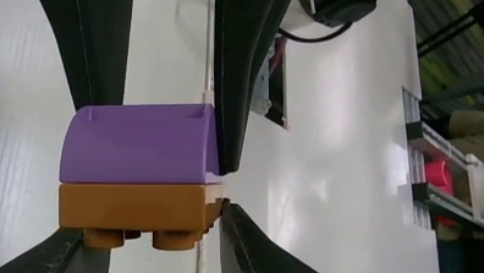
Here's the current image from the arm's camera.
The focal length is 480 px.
(1) Distance between end-effector fingertips and the purple brick @ (139, 142) (centimeters)? Answer in JSON.
Solution: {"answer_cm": 5.1}
(2) Tell me the distance between the camera and the reddish-brown brick @ (139, 203). Report lengths in centimeters. Answer in JSON.
Solution: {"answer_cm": 9.9}
(3) How far is the reddish-brown brick @ (139, 203) laterally from where the fingertips are (centimeters)? Answer in JSON. Count right as positive.
Solution: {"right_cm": -0.3}
